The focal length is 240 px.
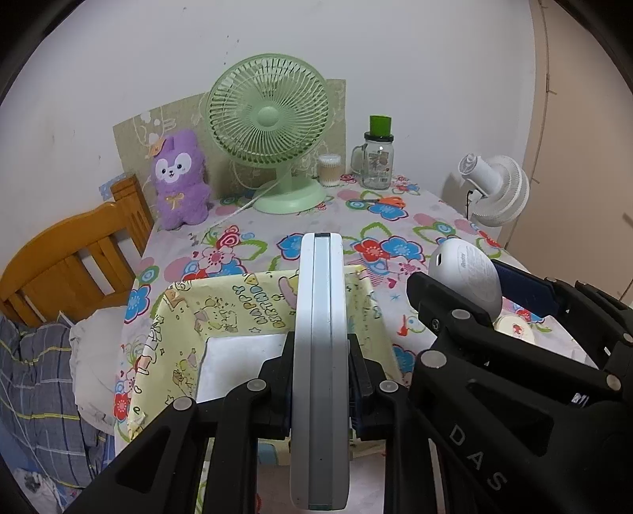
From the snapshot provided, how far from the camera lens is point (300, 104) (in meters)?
0.320

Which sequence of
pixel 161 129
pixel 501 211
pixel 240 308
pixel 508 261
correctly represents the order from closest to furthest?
pixel 240 308
pixel 508 261
pixel 161 129
pixel 501 211

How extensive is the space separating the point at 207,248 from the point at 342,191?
0.338m

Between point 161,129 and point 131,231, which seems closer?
point 161,129

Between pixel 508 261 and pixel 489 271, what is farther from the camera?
pixel 508 261

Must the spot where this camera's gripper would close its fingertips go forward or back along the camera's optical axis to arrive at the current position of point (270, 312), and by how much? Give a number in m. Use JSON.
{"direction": "forward", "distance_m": 0.111}

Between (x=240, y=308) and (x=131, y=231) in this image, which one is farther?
(x=131, y=231)

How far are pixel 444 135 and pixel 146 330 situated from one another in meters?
0.980

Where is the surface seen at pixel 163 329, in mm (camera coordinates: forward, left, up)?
(183, 140, -48)

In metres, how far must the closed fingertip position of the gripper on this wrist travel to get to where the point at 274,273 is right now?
0.103

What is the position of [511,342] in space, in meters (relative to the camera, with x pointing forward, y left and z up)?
(0.053, -0.057, -0.019)

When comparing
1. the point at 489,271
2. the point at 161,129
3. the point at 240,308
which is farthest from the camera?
the point at 161,129

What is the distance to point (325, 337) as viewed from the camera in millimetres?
89

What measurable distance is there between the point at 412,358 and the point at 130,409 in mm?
280

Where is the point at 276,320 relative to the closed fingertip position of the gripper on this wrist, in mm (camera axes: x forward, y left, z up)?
(119, 44, -11)

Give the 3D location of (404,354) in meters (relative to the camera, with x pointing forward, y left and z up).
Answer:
(0.256, -0.097, -0.089)

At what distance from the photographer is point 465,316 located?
0.237 feet

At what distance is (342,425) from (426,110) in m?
0.846

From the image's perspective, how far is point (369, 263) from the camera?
36.8 cm

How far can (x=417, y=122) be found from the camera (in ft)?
2.009

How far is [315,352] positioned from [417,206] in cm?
51.7

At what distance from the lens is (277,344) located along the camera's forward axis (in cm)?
26.4

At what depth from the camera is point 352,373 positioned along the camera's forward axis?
0.082m

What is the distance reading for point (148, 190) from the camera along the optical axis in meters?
0.478

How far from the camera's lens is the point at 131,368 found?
23.6cm

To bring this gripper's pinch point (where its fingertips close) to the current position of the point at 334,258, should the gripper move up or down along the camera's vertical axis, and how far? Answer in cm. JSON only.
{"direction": "up", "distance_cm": 4.3}

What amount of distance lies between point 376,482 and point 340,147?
0.706 meters
